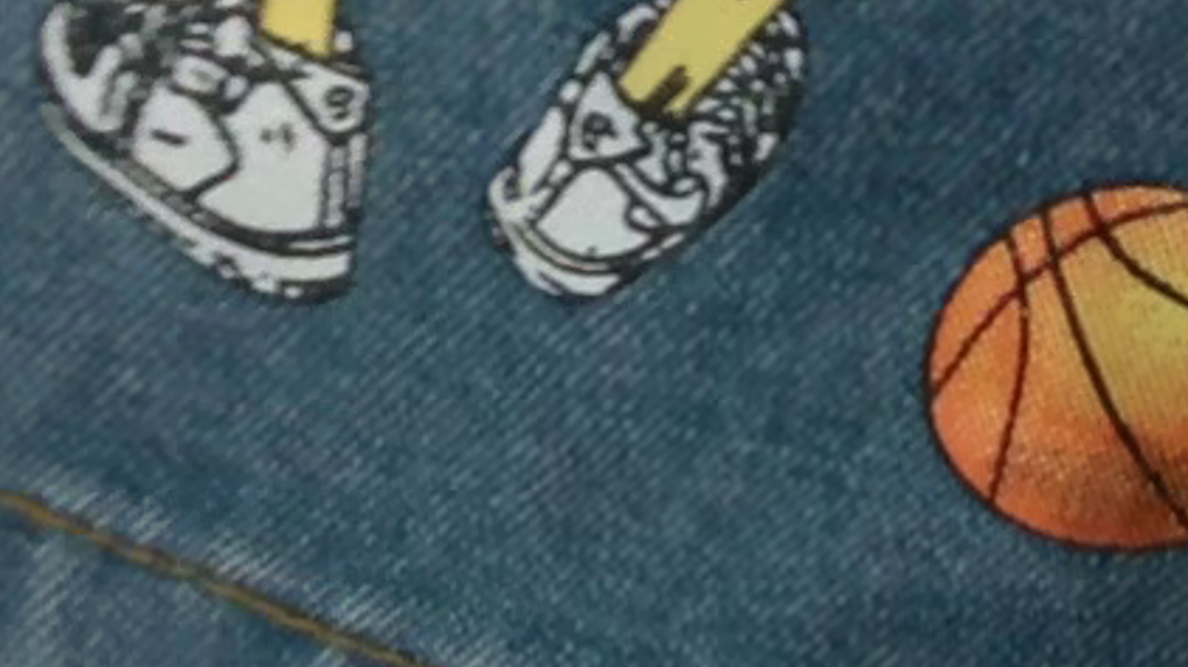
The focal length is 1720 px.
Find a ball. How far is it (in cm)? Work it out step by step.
Location: (1127, 350)
Endpoints: (1127, 187), (1127, 550)
Apparent span = 550 − 187 = 363 px
Actual span ≈ 2.7 cm
Depth = focal length × actual span ÷ apparent span = 1720 × 2.7 ÷ 363 = 12.8 cm
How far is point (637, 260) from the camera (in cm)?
13.0
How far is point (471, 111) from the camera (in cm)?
12.9
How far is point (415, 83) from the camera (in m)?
0.13
